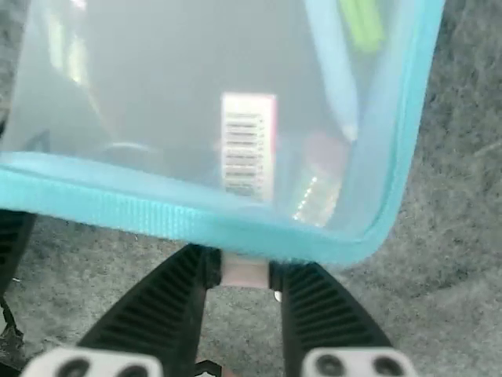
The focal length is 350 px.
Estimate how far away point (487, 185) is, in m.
0.209
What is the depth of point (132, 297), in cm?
8.9
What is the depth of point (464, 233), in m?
0.222
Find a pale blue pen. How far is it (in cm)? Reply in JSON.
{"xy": [325, 20], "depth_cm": 16.0}
